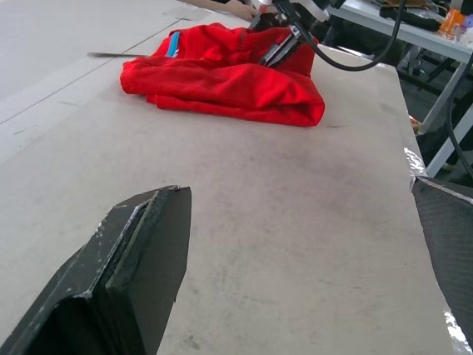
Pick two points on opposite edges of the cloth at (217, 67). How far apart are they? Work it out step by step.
Actual size ≈ 20.4 cm
Edge pixels: (135, 59), (310, 78)
Apparent size = √((310 - 135)² + (78 - 59)²) = 176 px
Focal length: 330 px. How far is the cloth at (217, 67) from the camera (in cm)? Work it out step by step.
Distance from the camera = focal length · actual size / apparent size = 330 · 20.4 / 176 = 38.2 cm
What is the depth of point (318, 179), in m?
0.30
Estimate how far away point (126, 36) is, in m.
0.46
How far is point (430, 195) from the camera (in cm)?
8.5
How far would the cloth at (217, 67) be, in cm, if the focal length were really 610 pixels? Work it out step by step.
Distance from the camera = focal length · actual size / apparent size = 610 · 20.4 / 176 = 70.7 cm
